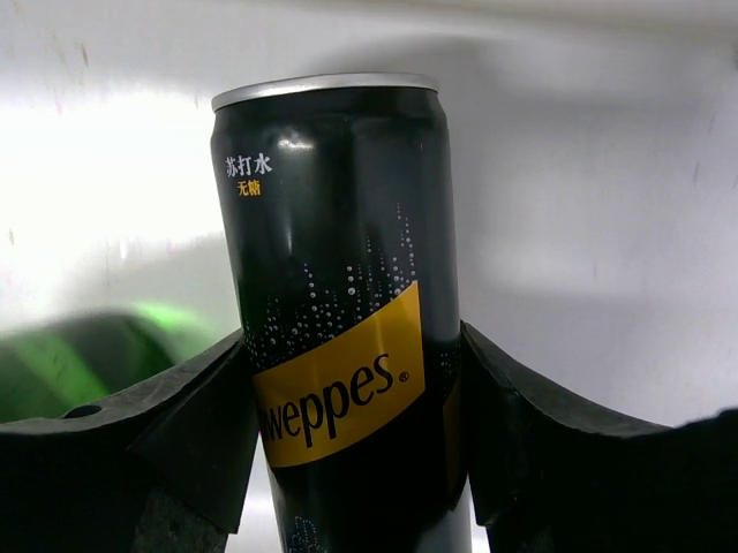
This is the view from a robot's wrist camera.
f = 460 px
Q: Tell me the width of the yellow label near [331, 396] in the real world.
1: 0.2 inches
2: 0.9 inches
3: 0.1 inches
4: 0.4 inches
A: 2: 0.9 inches
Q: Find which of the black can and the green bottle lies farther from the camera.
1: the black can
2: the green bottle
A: 2: the green bottle
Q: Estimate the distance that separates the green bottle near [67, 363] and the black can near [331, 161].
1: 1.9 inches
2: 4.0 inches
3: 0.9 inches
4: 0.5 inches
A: 2: 4.0 inches
